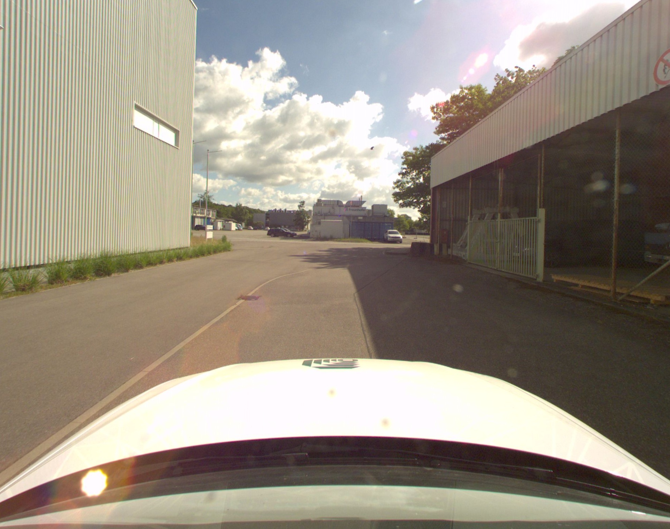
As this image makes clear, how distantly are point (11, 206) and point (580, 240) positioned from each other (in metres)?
18.9

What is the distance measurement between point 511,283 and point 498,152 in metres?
4.65

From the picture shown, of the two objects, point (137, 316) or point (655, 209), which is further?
point (655, 209)

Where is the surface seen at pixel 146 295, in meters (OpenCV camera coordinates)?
(-4.23, 0.66, 7.61)

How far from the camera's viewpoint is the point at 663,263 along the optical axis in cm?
618

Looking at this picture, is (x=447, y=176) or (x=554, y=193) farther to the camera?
(x=554, y=193)

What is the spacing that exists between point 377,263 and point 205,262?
7453 mm

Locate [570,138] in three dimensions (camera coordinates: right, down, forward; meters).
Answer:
(9.57, -5.11, 13.76)

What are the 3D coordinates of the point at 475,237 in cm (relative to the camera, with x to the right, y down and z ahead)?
(580, -113, 1434)

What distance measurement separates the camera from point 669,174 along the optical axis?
1749 cm

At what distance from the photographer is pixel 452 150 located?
1594 centimetres

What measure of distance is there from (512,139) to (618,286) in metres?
5.32

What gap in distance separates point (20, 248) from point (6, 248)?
0.41 meters

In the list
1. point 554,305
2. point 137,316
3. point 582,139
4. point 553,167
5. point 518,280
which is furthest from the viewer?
point 553,167

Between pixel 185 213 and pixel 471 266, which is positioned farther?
pixel 185 213

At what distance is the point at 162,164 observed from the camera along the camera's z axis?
16579 millimetres

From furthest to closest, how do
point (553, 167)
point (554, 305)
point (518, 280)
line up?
point (553, 167) → point (518, 280) → point (554, 305)

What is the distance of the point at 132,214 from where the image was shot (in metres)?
14.4

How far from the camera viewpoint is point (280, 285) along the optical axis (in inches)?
378

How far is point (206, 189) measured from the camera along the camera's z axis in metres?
29.6

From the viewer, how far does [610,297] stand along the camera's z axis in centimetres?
752

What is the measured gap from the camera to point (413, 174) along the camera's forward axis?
30914mm

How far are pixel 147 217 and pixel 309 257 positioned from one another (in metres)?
7.97
